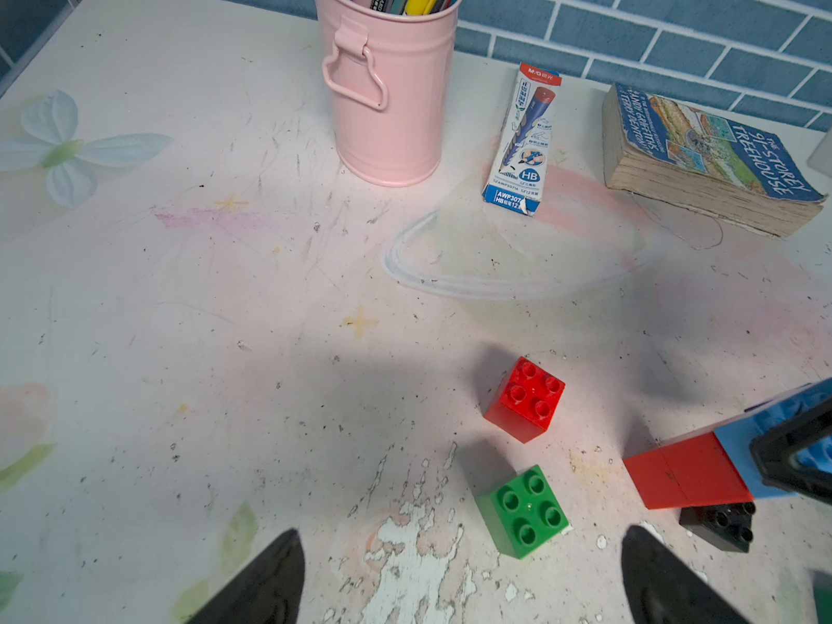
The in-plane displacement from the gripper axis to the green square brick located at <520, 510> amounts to 3 centimeters right and 7 centimeters down.
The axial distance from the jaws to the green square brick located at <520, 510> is 6 centimeters.
